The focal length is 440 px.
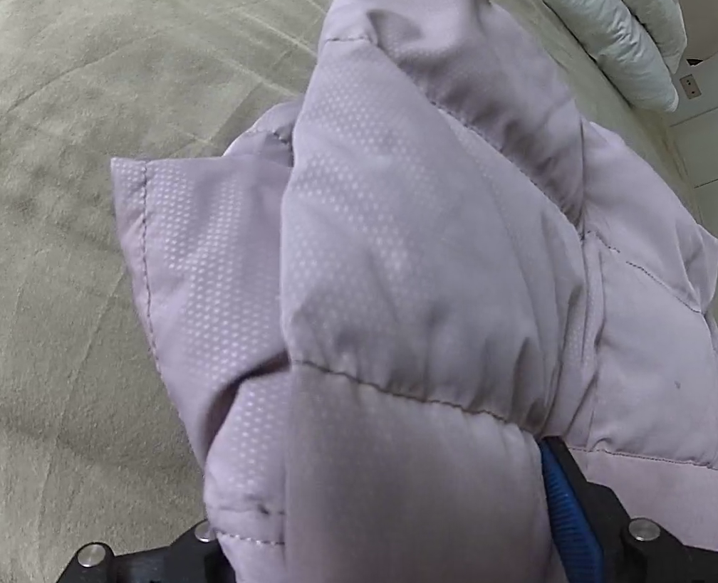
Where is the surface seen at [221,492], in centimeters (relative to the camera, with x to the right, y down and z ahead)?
(-2.4, 3.3, 6.5)

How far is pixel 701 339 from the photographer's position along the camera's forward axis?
14.2cm

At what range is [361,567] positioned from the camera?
60mm

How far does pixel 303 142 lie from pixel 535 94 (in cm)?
8.2

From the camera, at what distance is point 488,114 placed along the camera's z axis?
11.2 centimetres

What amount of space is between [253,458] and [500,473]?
0.048m

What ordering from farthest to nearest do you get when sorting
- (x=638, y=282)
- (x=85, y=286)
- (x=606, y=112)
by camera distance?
1. (x=606, y=112)
2. (x=638, y=282)
3. (x=85, y=286)

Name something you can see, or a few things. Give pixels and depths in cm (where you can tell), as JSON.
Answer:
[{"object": "beige bed sheet", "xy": [33, 137]}, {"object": "pale lilac quilted puffer jacket", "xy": [425, 279], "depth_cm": 7.7}]

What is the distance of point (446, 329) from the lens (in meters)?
0.077

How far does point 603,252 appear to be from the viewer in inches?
5.50

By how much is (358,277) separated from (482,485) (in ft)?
0.149

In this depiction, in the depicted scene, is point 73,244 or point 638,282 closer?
point 73,244

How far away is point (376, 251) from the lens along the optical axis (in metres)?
0.075

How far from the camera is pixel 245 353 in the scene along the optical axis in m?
0.070

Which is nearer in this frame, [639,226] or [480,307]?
[480,307]

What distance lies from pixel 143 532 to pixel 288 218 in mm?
87

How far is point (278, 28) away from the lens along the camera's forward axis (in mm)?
174

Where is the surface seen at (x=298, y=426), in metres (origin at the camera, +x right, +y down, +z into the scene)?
(-0.010, 0.020, 0.064)
